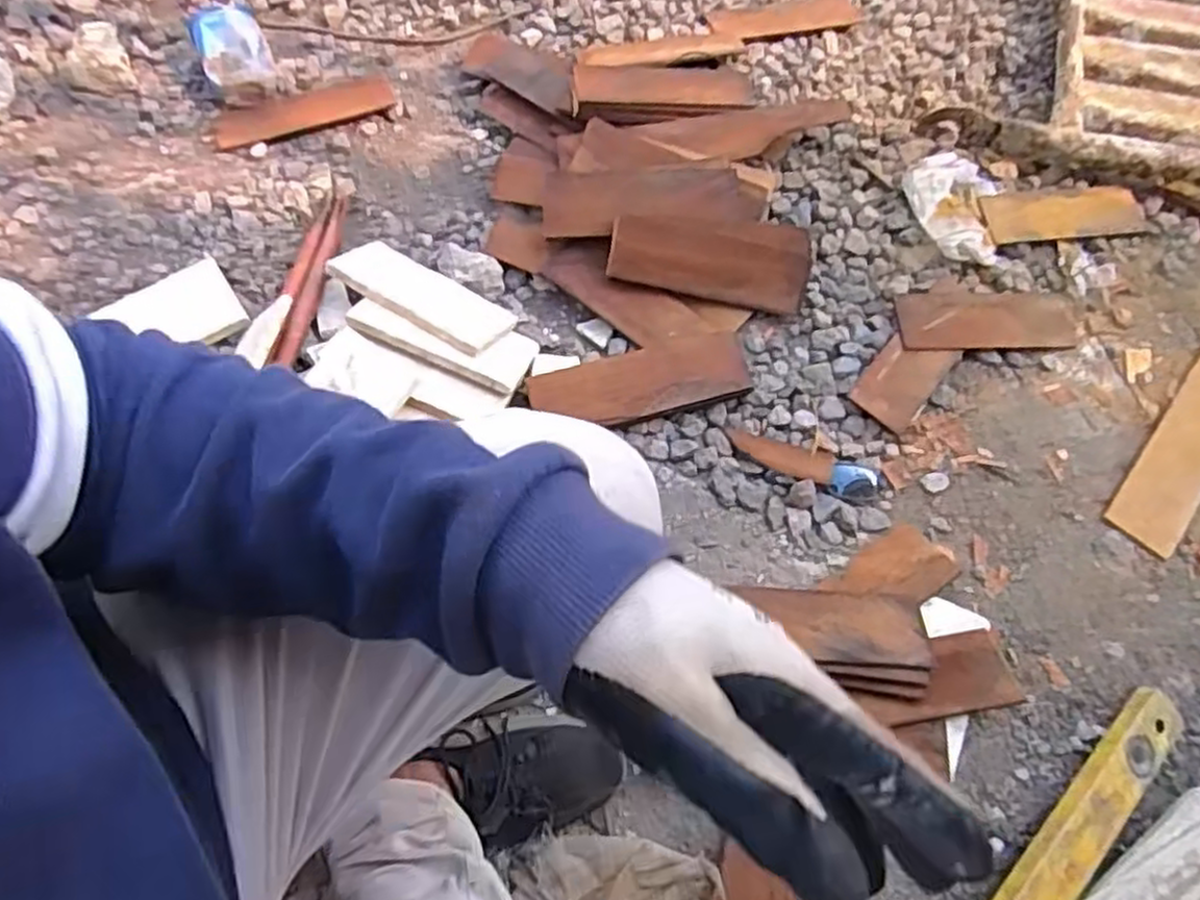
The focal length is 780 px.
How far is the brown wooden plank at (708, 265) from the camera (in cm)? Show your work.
Opposite edges: (611, 239), (810, 273)
Physical span ≈ 24.5 cm
Apparent span = √((810 − 611)² + (273 − 239)²) = 202 px
Depth = focal length × physical span ÷ apparent span = 780 × 24.5 ÷ 202 = 94.6 cm
